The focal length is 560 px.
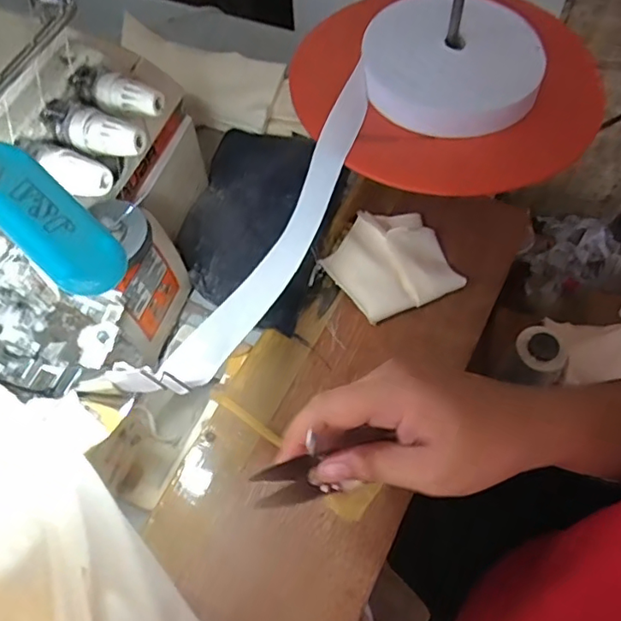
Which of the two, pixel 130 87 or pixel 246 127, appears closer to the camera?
pixel 130 87

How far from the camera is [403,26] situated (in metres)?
0.43

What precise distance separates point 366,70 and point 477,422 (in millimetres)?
270

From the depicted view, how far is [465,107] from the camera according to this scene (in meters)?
0.40

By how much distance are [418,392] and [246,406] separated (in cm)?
15.9

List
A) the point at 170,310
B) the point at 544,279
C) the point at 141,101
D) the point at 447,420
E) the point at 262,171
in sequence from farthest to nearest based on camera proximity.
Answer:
the point at 544,279 > the point at 262,171 > the point at 170,310 > the point at 141,101 > the point at 447,420

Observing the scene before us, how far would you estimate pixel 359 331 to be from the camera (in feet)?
1.42

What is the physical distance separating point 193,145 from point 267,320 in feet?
0.49

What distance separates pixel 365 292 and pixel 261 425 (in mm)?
130

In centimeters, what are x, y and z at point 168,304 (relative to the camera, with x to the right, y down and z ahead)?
(-10.5, -0.4, 42.2)

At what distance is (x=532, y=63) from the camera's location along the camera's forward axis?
40.6 cm

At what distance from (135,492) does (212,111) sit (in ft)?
1.12

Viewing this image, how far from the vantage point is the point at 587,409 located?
320 mm

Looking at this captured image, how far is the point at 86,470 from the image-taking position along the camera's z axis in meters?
0.31

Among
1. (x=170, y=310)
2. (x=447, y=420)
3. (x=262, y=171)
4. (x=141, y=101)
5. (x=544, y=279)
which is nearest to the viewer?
(x=447, y=420)

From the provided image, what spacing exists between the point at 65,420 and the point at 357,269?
0.772ft

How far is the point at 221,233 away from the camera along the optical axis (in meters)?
0.45

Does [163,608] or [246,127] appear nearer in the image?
[163,608]

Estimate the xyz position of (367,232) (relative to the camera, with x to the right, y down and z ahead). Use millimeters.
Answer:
(46, -63, 455)

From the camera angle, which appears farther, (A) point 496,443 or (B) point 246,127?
(B) point 246,127

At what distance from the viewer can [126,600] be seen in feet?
1.05

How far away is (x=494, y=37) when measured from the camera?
42.1cm

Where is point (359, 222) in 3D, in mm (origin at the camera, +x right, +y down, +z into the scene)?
(40, -71, 457)
